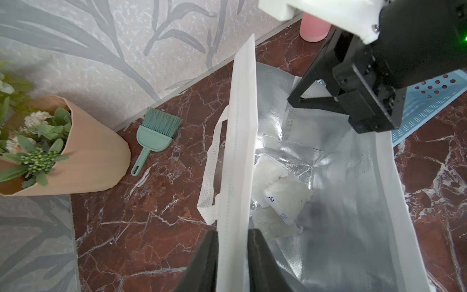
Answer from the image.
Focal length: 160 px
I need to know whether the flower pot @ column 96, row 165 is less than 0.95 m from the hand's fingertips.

yep

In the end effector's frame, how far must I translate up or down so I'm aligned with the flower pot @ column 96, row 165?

down: 0.118 m

